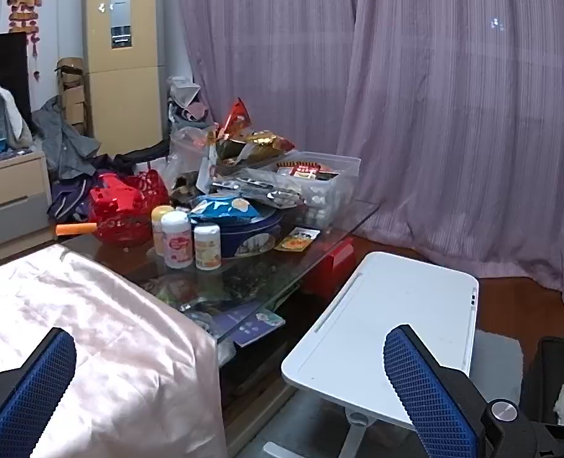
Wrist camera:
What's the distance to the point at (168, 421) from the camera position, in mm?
about 462 mm
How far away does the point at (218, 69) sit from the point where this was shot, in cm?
about 216.6 cm
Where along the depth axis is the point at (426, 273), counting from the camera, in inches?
about 40.0 in
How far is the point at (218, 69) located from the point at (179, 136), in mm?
about 1341 mm
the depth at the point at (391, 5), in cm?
about 148.9 cm
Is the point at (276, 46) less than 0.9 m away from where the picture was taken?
no
